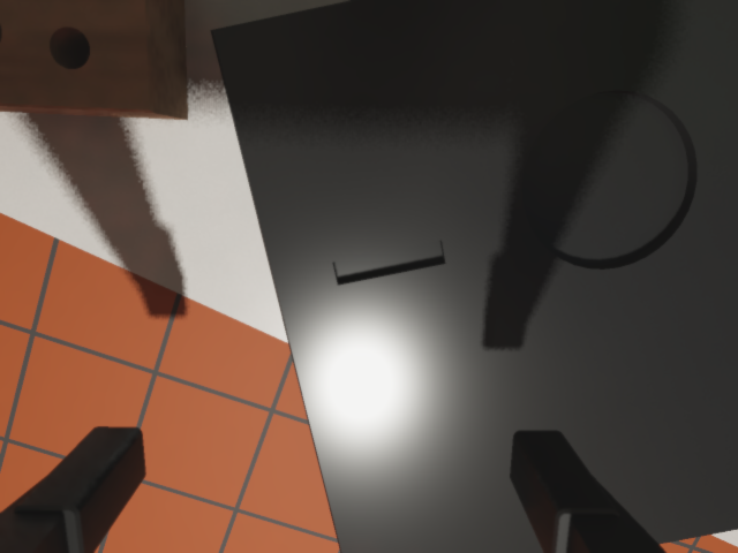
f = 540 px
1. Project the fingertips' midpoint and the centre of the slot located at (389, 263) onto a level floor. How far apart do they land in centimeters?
Around 4 cm
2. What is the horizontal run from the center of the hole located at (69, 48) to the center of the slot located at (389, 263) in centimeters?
Around 8 cm
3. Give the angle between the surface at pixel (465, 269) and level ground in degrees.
Around 0 deg
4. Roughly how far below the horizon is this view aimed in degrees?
Around 77 deg
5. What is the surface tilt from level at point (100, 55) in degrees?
Around 0 deg
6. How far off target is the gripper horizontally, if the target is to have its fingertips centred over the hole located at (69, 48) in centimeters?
Around 9 cm
